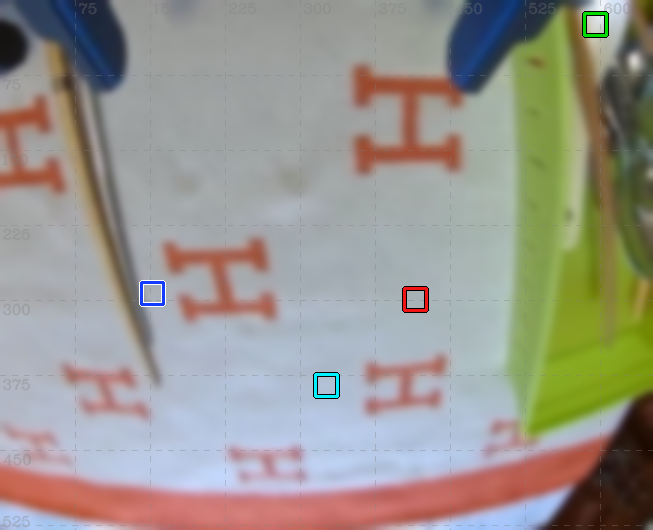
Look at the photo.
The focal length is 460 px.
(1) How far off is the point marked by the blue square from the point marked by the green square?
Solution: About 23.0 cm
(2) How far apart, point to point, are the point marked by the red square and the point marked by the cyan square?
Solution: About 7.1 cm
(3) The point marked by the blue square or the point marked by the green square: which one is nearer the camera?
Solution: The point marked by the green square
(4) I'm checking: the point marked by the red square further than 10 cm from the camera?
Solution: Yes
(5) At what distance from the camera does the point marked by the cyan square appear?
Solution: About 24.8 cm
